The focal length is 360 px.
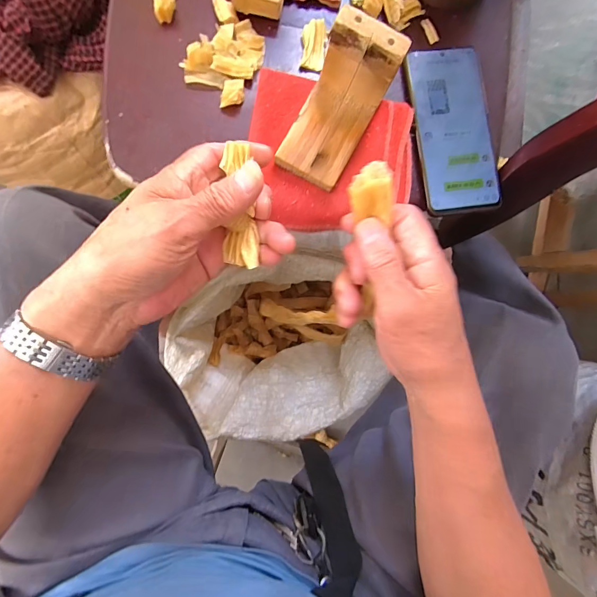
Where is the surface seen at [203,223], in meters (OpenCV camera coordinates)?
(-0.055, -0.044, 0.212)

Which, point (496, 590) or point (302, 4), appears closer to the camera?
point (496, 590)

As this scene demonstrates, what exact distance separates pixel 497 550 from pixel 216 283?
1.268ft

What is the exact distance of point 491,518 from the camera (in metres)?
0.240

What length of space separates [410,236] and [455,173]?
165 millimetres

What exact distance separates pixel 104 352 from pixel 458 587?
29.1cm

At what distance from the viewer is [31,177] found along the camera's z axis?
22.49 inches

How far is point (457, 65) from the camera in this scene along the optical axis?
36.1cm

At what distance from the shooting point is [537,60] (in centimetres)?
46.7

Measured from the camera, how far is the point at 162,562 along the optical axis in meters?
0.296

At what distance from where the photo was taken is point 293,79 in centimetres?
34.4

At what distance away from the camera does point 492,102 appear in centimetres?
37.6

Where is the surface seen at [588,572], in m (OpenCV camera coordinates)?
(0.347, 0.328, 0.435)

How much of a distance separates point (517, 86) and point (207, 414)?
557 millimetres

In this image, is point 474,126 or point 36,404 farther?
point 474,126

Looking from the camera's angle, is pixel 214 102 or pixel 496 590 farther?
pixel 214 102

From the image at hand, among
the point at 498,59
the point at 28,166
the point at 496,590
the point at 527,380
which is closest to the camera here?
the point at 496,590

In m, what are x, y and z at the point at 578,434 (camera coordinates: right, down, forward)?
(0.357, 0.174, 0.465)

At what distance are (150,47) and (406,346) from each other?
1.177 feet

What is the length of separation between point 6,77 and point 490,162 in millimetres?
631

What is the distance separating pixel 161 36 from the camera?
0.347 meters

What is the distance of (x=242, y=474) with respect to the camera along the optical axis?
754 millimetres

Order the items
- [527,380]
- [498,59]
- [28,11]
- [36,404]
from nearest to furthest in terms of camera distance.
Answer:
[36,404]
[527,380]
[498,59]
[28,11]
